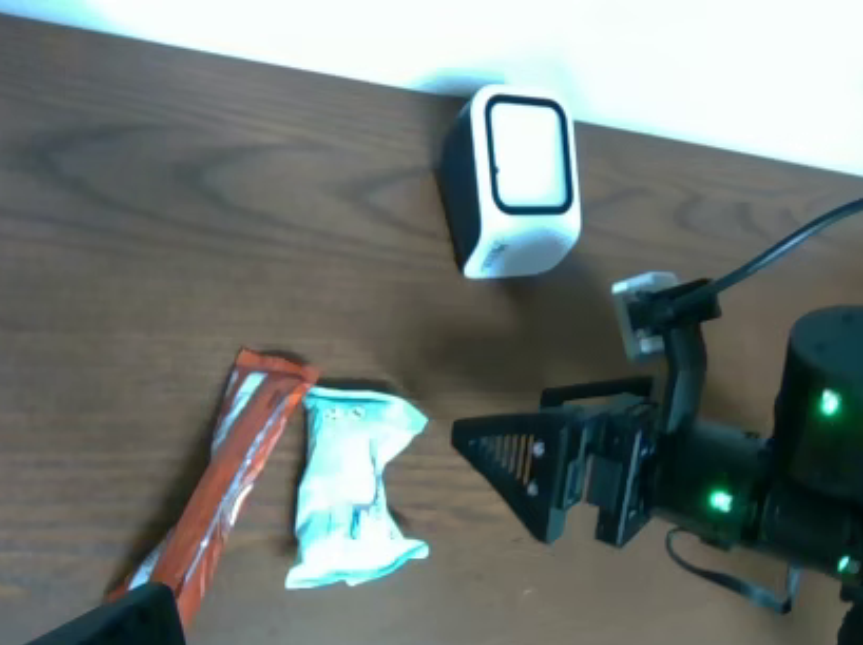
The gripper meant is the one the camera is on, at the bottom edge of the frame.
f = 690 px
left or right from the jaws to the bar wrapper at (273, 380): left
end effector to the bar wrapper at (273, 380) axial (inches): 11.9
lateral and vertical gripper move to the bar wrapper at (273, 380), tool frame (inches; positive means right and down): (-5.6, 4.4)
